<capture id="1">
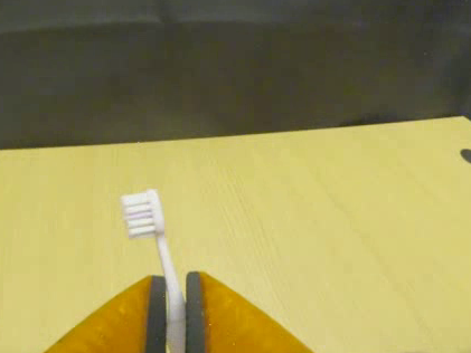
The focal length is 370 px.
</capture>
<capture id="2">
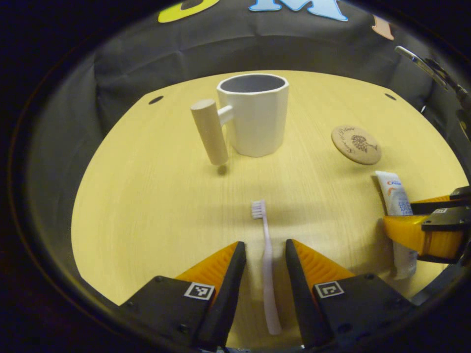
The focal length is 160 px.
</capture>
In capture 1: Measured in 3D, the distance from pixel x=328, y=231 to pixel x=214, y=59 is 12.0 inches.
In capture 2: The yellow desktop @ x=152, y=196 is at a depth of 8.3 inches.
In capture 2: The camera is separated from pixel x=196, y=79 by 19.0 inches.
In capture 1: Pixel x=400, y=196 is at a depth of 17.8 inches.
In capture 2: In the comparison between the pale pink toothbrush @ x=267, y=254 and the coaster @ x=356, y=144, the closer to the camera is the pale pink toothbrush.
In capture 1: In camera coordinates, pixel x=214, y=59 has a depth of 18.8 inches.
